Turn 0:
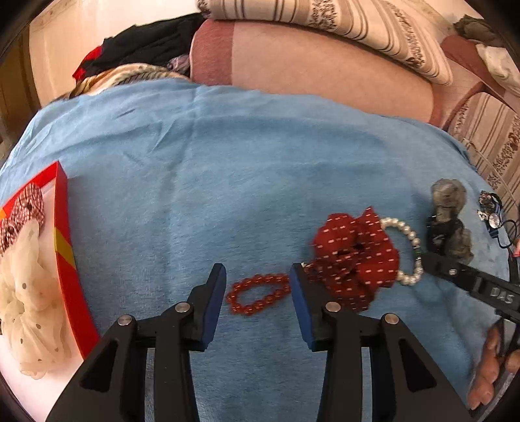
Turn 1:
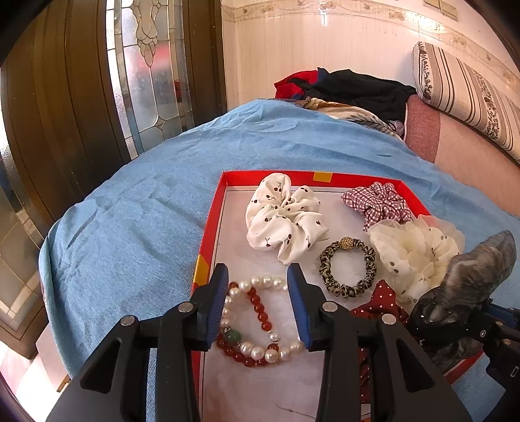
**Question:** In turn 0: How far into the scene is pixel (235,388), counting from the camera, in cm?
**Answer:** Approximately 8.7 cm

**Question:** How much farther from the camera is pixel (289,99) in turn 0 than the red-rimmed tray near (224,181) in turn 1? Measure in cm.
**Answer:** 9.7 cm

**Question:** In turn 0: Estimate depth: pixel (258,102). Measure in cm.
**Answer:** Approximately 30.3 cm

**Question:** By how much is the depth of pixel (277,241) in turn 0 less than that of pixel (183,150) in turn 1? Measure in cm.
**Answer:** 21.4 cm

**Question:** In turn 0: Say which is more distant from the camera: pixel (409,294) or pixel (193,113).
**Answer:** Pixel (193,113)

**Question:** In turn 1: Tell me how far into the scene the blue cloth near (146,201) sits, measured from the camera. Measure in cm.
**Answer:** Approximately 24.2 cm

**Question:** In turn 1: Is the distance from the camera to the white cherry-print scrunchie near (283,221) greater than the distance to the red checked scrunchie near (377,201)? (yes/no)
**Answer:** No

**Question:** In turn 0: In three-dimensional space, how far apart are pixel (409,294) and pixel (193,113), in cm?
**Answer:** Approximately 34.1 cm

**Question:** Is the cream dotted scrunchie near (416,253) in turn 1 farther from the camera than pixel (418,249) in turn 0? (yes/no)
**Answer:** No

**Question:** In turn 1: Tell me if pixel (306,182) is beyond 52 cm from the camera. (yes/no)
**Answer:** No

